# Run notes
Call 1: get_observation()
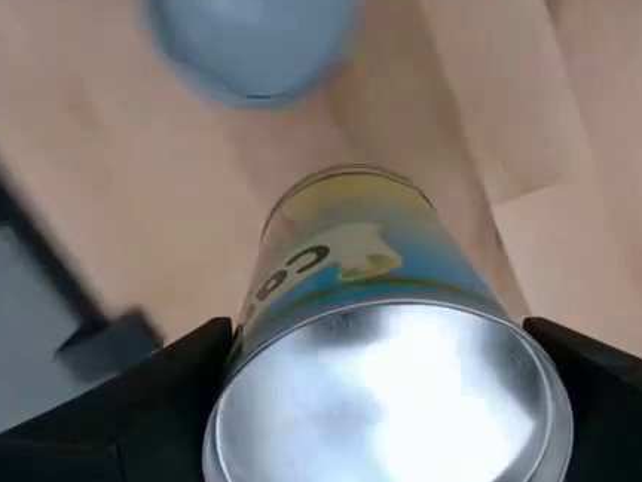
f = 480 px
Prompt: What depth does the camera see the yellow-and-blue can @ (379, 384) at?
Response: 0.078 metres.

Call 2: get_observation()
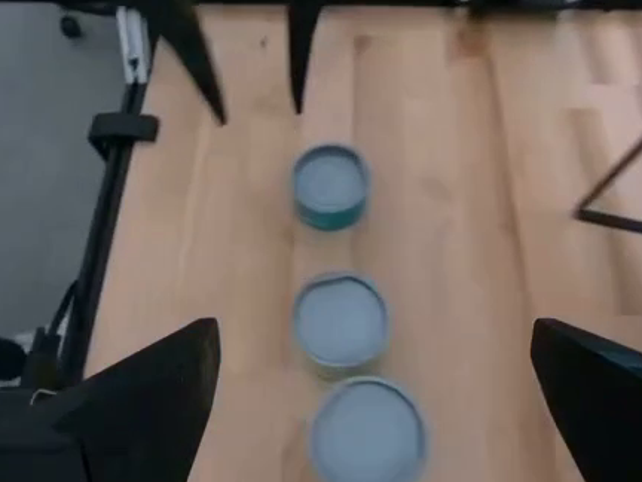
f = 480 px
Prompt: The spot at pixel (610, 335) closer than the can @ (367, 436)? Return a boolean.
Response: False

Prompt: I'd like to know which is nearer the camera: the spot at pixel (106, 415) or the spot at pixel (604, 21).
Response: The spot at pixel (106, 415).

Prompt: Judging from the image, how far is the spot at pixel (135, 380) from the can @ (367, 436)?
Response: 0.209 metres.

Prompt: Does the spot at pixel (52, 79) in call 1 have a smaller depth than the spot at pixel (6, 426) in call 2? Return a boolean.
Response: False

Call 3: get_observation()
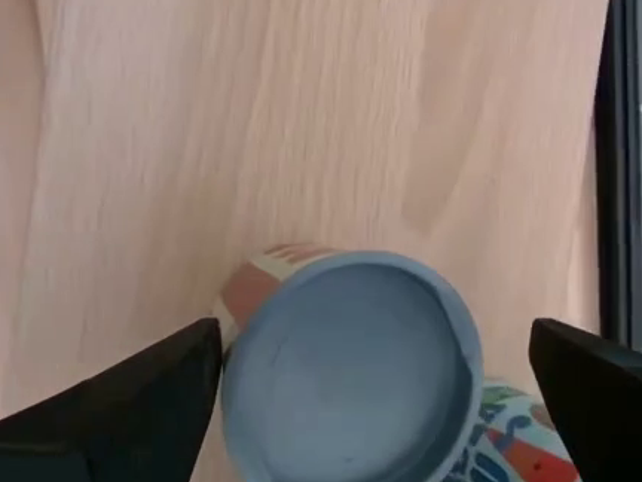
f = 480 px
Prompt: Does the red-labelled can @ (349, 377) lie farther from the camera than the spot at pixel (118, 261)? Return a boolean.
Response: False

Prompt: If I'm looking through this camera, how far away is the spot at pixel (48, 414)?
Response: 0.064 metres.

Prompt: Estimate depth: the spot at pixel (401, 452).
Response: 0.121 metres.

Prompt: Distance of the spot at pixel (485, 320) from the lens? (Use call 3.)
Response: 0.184 metres.

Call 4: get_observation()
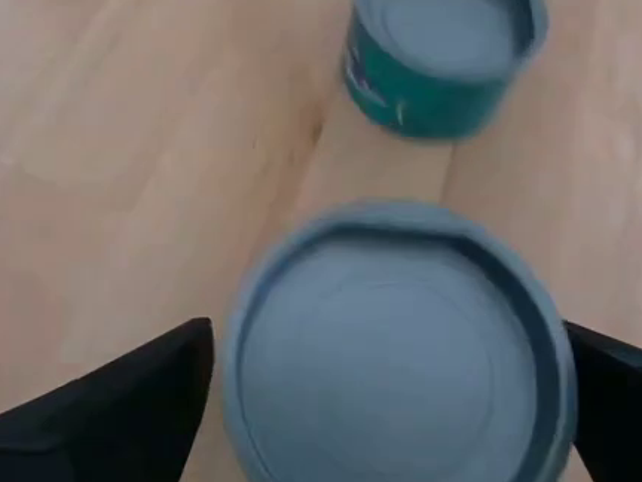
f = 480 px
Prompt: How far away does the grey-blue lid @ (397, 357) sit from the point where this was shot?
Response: 0.092 metres.

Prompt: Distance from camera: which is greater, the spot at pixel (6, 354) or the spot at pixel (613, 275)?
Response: The spot at pixel (613, 275).

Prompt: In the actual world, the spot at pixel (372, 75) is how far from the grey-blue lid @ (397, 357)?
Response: 0.100 metres.

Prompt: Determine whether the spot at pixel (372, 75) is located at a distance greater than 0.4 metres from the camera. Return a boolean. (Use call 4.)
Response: False

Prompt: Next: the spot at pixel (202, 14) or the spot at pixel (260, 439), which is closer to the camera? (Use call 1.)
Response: The spot at pixel (260, 439).

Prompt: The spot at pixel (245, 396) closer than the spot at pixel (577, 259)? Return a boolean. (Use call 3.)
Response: True

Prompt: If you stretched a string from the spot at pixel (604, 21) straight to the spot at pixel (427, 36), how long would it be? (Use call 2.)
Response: 0.187 metres.

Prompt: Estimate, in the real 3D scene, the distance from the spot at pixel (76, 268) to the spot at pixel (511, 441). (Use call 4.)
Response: 0.125 metres.

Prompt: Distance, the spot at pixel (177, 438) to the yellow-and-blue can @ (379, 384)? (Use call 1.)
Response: 0.033 metres.

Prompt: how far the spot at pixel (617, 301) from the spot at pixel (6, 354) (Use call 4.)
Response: 0.185 metres.

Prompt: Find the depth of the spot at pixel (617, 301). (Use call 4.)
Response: 0.154 metres.

